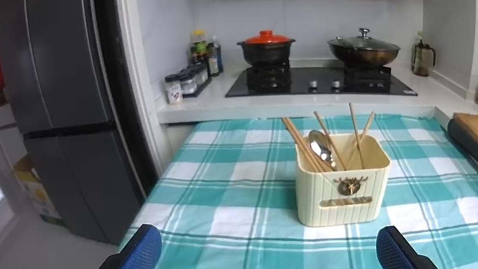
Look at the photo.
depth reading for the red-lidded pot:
99.0 cm
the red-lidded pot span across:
20.0 cm
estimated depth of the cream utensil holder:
42.8 cm
